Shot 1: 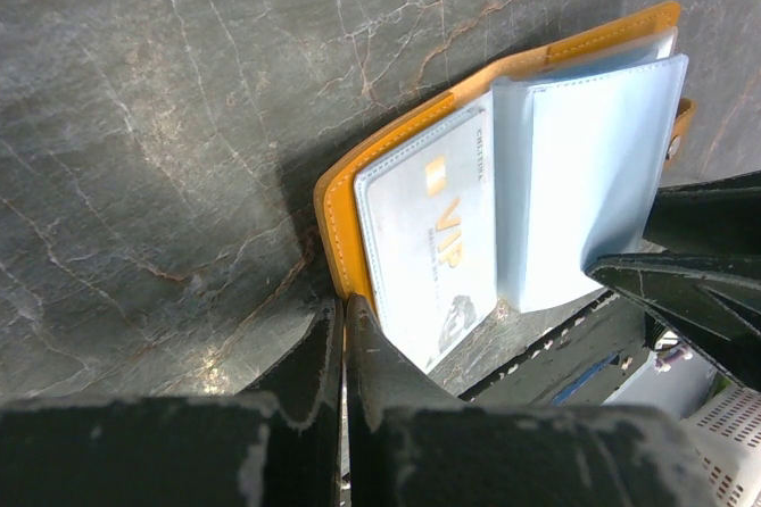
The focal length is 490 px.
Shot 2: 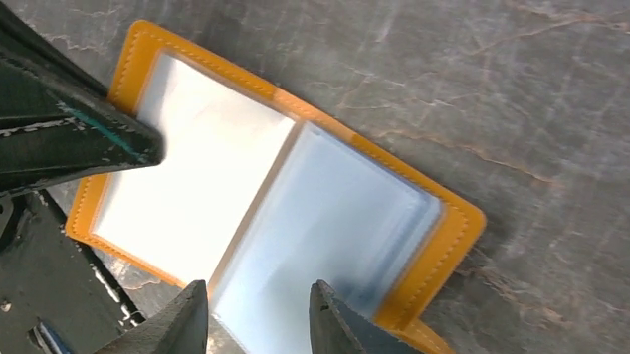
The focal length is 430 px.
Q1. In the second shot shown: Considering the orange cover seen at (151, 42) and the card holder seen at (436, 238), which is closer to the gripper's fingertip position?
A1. the card holder

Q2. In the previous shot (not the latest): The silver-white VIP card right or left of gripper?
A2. right

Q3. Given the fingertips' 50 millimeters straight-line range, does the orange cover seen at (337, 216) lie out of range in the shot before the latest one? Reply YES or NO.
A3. NO

